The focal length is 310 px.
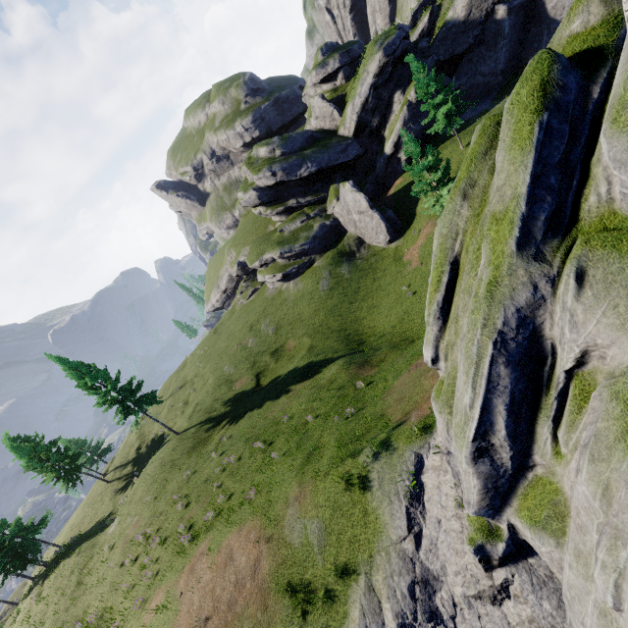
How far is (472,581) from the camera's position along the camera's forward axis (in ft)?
32.0

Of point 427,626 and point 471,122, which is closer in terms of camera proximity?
point 427,626

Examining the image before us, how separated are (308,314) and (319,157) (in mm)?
20499

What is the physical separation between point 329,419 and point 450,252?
1611 centimetres

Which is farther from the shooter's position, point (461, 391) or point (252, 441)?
point (252, 441)

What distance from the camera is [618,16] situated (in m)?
6.47

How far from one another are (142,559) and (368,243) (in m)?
38.7

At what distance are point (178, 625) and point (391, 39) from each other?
5074 centimetres

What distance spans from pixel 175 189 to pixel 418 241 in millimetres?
63024

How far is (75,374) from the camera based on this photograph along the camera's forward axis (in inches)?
1216

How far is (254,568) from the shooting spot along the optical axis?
14734 millimetres

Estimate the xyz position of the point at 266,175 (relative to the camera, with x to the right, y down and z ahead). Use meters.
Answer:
(-6.38, -18.63, 42.12)

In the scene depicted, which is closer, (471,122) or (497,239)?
(497,239)

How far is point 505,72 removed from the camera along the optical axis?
37688mm

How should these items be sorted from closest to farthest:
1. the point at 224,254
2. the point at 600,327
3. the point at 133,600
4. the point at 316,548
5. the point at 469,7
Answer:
the point at 600,327 → the point at 316,548 → the point at 133,600 → the point at 469,7 → the point at 224,254

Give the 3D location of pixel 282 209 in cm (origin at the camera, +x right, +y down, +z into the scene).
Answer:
(-471, -1542, 4634)

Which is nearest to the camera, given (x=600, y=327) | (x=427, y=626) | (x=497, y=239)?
(x=600, y=327)

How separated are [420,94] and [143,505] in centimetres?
4788

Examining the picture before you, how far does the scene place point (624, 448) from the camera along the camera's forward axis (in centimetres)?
534

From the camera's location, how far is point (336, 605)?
12125 millimetres

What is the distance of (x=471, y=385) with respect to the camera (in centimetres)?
748

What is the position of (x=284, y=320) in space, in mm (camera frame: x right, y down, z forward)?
(-3988, 850, 41844)

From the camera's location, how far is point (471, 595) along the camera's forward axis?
9758 millimetres
